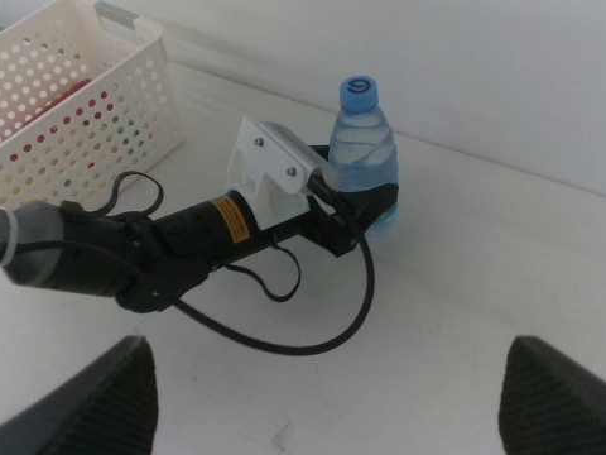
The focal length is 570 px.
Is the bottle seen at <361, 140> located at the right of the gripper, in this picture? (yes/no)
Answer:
Yes.
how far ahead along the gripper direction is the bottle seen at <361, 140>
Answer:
37.0 cm.
